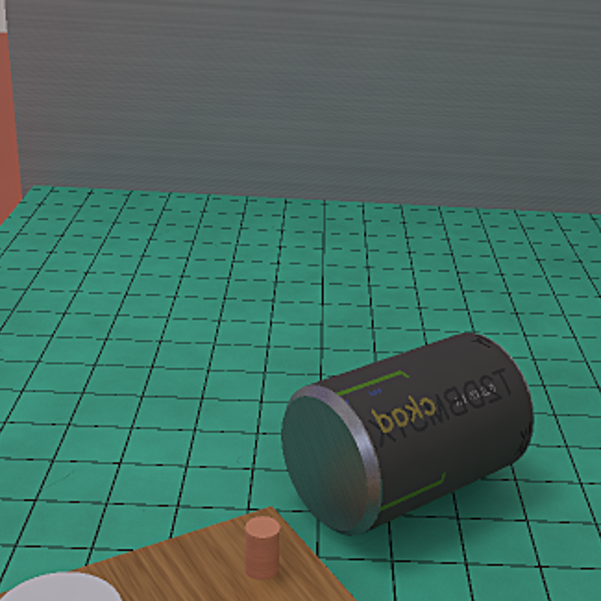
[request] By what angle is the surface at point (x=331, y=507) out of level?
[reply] 90 degrees
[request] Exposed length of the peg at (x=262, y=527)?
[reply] 2.3 cm
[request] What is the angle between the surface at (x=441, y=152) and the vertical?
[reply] 0 degrees
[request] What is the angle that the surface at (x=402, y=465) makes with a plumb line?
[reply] 19 degrees
